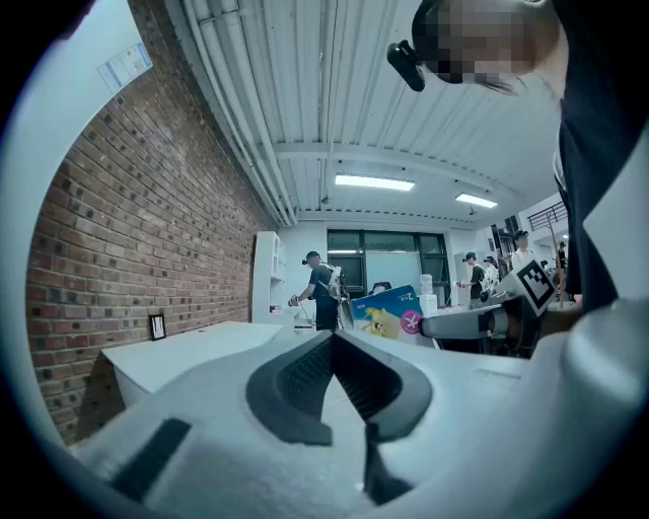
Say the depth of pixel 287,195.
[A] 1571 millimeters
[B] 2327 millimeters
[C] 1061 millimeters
[B]
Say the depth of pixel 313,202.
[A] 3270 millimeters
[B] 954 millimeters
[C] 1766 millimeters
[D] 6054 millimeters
[A]
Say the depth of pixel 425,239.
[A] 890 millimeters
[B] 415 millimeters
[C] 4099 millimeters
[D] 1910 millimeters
[C]
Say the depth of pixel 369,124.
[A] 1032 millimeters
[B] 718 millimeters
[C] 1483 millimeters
[C]
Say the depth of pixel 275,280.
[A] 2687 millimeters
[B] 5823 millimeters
[A]
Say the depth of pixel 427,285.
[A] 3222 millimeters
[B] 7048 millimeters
[A]
